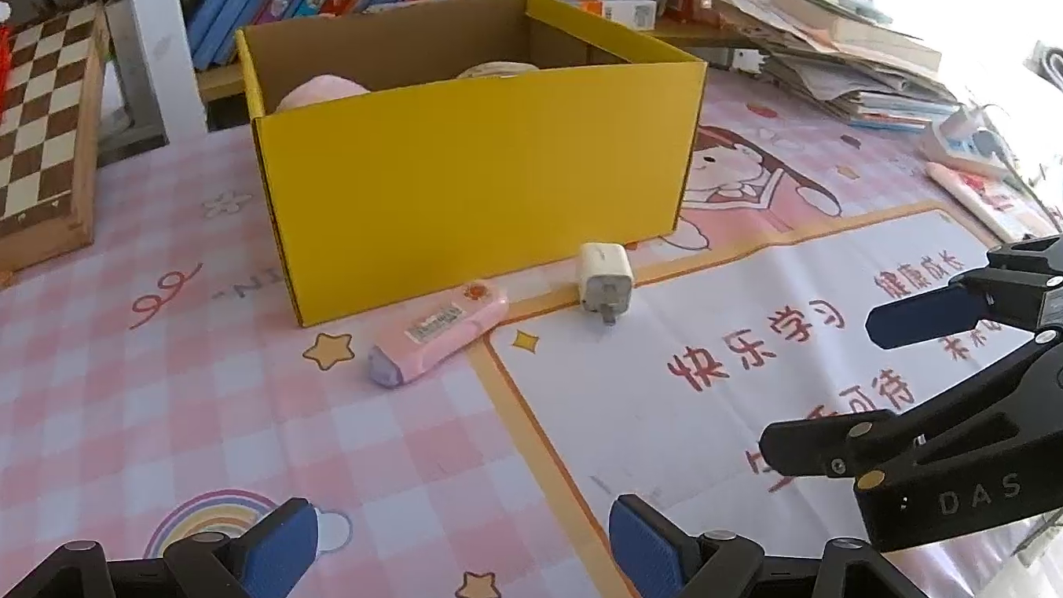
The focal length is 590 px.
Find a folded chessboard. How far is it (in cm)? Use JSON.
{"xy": [22, 145], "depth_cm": 34.0}
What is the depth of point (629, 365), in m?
0.279
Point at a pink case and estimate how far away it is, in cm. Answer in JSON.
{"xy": [438, 332], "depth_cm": 27.0}
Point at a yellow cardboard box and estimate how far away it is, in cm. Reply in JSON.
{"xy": [471, 192], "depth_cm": 27.8}
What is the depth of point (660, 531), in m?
0.112
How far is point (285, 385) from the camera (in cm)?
27.3
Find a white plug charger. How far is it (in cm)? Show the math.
Location: (606, 283)
Edge pixels: (605, 243), (605, 322)
Apparent span = 322 - 243 = 79 px
True span: about 4.2 cm
Distance = focal length * true span / apparent span = 590 * 4.2 / 79 = 31.4 cm
